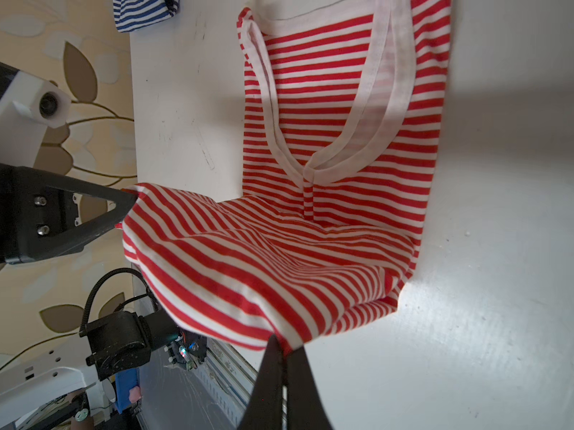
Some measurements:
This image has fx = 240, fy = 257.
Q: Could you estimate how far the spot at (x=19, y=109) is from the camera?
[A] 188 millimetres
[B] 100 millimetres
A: A
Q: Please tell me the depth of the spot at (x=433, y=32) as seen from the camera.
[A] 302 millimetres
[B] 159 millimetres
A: B
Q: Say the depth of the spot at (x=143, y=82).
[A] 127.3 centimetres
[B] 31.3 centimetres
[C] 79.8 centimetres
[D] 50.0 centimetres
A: D
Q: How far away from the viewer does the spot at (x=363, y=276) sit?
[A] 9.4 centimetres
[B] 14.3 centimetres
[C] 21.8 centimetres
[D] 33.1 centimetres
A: B
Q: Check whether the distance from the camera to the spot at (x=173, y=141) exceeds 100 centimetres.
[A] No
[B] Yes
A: A
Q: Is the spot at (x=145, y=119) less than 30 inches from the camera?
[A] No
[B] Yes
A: B
